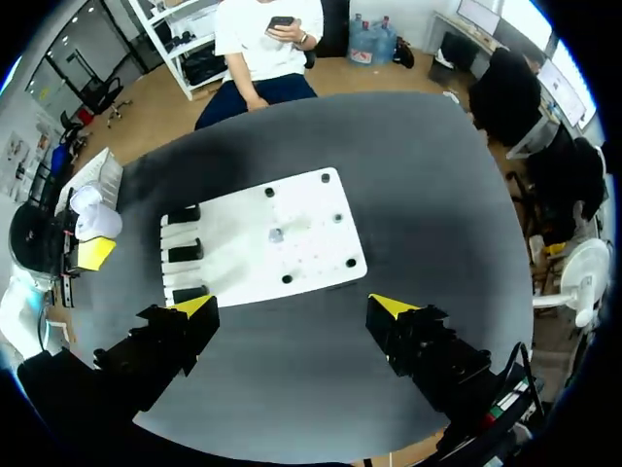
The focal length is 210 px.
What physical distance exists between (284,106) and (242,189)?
0.19 m

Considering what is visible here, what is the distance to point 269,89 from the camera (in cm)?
74.6

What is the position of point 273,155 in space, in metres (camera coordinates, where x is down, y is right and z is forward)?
(-0.115, -0.042, 0.317)

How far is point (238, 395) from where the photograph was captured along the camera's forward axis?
21.5 cm

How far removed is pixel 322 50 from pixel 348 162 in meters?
1.98

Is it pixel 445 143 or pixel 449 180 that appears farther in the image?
pixel 445 143

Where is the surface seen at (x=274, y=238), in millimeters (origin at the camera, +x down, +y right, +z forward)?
(15, -30, 246)

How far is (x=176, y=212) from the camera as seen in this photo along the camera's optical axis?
27.3cm

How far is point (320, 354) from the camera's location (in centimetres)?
22.7

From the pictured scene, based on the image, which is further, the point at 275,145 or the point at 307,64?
the point at 307,64

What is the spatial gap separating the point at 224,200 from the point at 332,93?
1449mm

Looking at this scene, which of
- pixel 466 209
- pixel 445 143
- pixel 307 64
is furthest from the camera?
pixel 307 64

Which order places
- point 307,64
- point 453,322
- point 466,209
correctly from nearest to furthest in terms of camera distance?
1. point 453,322
2. point 466,209
3. point 307,64

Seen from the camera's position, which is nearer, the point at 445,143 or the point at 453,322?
the point at 453,322

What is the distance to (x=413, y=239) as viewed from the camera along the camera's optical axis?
0.839 ft

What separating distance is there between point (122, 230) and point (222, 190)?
25.6 cm

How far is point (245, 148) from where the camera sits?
32.8 centimetres

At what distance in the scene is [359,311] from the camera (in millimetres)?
238

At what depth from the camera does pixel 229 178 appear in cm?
31.3

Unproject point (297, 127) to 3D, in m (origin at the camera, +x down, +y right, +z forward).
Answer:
(-0.171, -0.003, 0.329)

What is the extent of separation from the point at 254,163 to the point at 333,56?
2.01 metres

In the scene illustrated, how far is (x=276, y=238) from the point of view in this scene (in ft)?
0.81

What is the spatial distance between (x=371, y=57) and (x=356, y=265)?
199.2 cm
